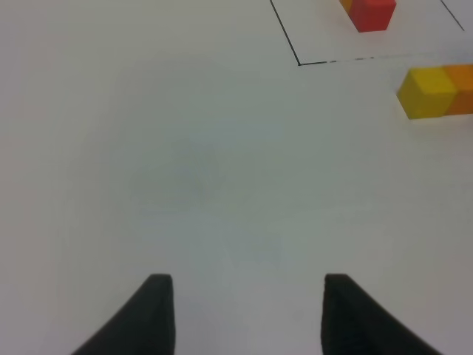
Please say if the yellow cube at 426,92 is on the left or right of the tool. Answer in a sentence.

With respect to the fingers, the yellow cube at 426,92 is located on the right.

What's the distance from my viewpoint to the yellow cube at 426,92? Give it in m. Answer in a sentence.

The distance between the lens and the yellow cube at 426,92 is 0.476 m.

